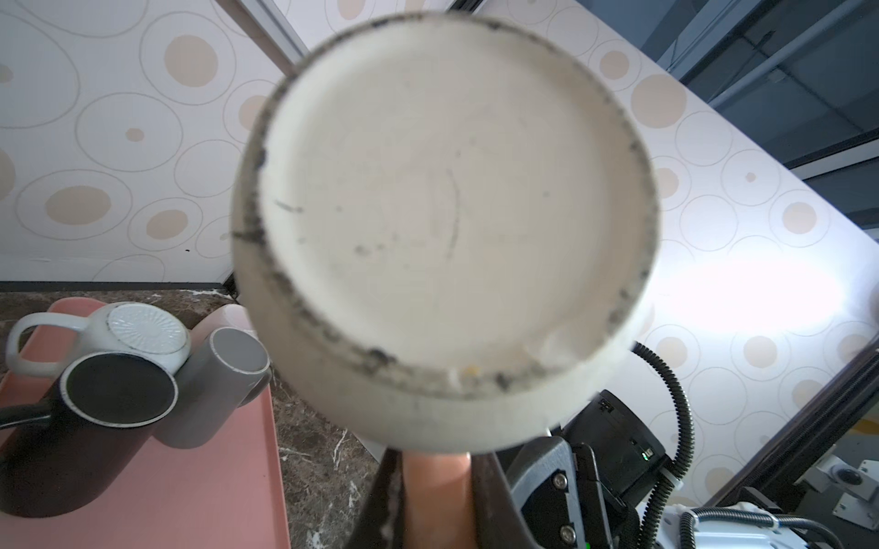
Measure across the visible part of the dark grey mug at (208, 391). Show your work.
Actual size ≈ 7.5 cm
Edge pixels: (181, 367), (232, 412)
Size in the image = √((232 - 181)² + (412 - 367)²) = 68 px
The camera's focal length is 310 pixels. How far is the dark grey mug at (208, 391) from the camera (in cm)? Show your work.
Distance from the camera = focal length × actual size / size in the image = 310 × 7.5 / 68 = 34.2 cm
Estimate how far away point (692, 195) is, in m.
0.61
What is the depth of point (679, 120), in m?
0.61
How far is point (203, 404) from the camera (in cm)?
34.6
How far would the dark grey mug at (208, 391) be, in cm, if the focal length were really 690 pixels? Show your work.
Distance from the camera = focal length × actual size / size in the image = 690 × 7.5 / 68 = 76.1 cm
